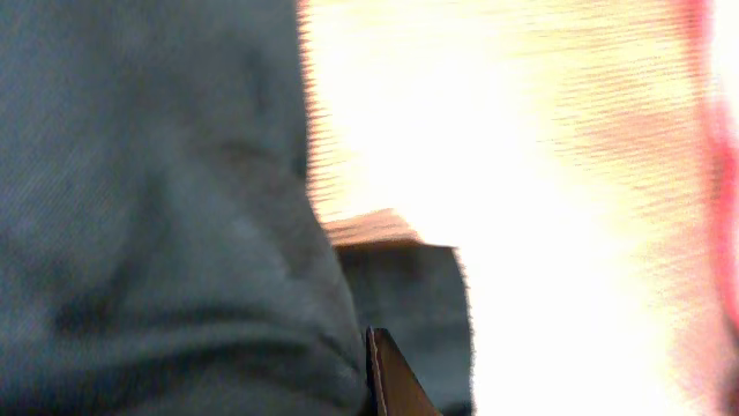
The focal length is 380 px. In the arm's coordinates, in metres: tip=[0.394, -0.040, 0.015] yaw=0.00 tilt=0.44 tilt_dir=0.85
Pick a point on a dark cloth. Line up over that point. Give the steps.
Dark cloth: pixel (178, 313)
Where the gripper would land: (350, 322)
Error right in the image: about -0.045 m
Error up in the image: about 0.007 m
Image right, in the arm's axes = (cos(yaw), sin(yaw)) = (cos(0.00), sin(0.00)) = (1.000, 0.000)
Image up, in the arm's axes = (-sin(yaw), cos(yaw)) = (0.000, 1.000)
Move = error right * image right + error up * image up = -0.045 * (1.000, 0.000) + 0.007 * (0.000, 1.000) = (-0.045, 0.007) m
Goal = tip + move = (0.394, -0.040) + (-0.045, 0.007) = (0.349, -0.033) m
Length of the move = sqrt((-0.045)^2 + 0.007^2) = 0.046 m
Lined up already (within 0.02 m)? 0.046 >= 0.02, so no
